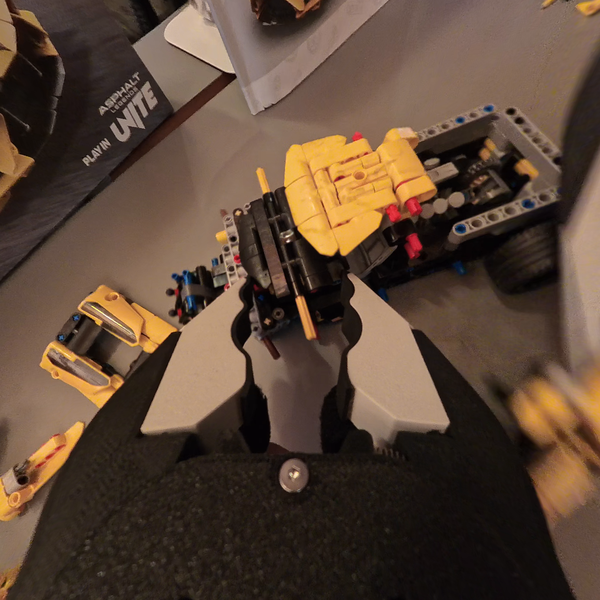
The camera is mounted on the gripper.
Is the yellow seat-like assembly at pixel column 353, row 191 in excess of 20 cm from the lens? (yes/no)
No.

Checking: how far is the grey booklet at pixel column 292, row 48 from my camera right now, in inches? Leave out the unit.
8.6

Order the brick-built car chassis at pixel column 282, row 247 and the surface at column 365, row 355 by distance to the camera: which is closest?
surface at column 365, row 355

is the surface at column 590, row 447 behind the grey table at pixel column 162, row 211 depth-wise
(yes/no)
No.

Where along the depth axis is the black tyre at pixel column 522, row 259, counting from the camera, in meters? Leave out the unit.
0.129

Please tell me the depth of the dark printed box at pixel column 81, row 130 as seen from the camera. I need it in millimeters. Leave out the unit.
214

